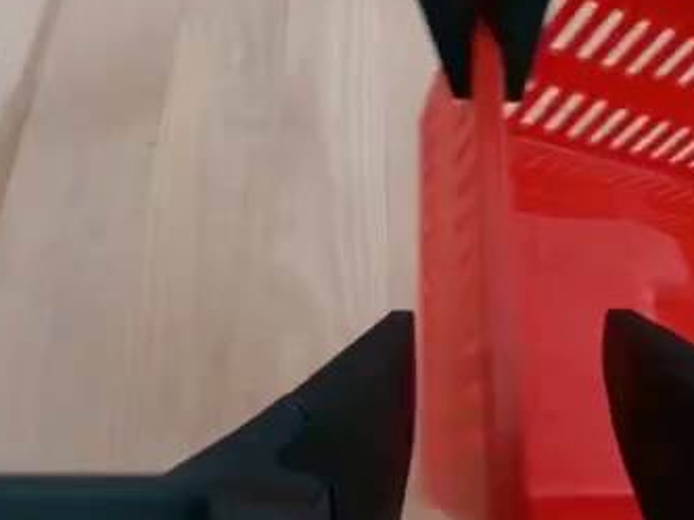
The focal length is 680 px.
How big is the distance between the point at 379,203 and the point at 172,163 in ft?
0.274

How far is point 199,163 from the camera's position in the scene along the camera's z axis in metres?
0.278

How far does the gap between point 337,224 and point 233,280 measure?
0.048 metres

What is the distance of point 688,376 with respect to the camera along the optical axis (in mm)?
75

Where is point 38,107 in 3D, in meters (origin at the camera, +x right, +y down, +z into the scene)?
(-0.117, -0.059, 0.275)

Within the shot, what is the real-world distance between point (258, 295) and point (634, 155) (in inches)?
5.60

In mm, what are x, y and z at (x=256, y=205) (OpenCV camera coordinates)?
(-35, -22, 274)

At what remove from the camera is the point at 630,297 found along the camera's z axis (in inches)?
7.59

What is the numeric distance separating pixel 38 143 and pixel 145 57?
0.058m

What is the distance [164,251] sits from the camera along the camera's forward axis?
259 millimetres

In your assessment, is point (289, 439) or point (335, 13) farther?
point (335, 13)

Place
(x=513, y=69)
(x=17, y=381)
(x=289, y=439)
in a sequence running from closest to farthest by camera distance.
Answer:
(x=289, y=439) < (x=513, y=69) < (x=17, y=381)

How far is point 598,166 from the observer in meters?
0.195

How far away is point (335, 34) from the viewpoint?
1.064 ft

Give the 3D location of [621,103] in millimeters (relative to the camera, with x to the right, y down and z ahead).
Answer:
(75, -43, 174)

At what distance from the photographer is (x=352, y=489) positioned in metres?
0.065

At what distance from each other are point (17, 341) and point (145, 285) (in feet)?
0.138

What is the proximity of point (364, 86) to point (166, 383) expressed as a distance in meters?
0.159

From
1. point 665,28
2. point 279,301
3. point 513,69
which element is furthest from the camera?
point 279,301

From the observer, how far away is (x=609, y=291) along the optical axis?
0.625 ft

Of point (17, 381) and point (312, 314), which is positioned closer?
point (17, 381)

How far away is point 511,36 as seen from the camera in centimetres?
11.1

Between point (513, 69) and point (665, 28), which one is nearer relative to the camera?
point (513, 69)
